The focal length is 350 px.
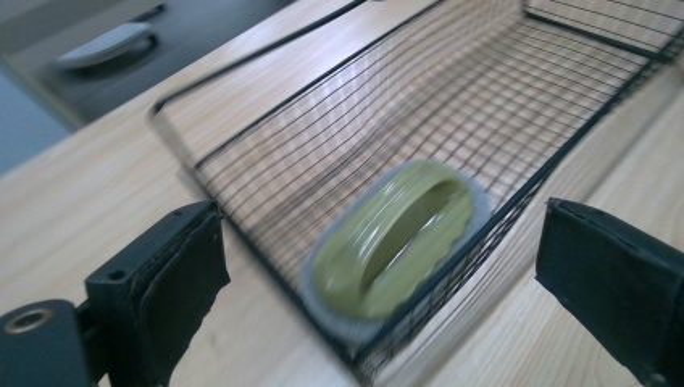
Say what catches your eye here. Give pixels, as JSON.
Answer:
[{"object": "mesh", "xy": [420, 97]}]

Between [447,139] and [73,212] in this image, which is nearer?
[447,139]

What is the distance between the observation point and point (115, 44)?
1.441m

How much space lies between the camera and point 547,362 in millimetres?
190

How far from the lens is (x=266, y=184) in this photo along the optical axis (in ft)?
0.954

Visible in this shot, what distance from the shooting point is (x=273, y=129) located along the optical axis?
1.070 ft

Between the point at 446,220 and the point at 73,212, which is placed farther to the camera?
the point at 73,212

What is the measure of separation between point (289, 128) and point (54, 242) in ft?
0.735

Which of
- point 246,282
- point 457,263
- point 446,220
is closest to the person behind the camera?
point 457,263

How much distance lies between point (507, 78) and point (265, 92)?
9.17 inches

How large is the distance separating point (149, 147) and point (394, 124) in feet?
0.782

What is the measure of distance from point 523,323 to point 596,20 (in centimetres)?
31.6

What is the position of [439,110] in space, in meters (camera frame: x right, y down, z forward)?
(0.086, -0.073, 0.308)

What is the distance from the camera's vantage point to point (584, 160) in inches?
10.07

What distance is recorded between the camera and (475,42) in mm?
352

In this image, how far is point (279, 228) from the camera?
10.43 inches

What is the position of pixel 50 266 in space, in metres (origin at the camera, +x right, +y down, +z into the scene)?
(-0.237, 0.059, 0.282)

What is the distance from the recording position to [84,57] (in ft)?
4.660
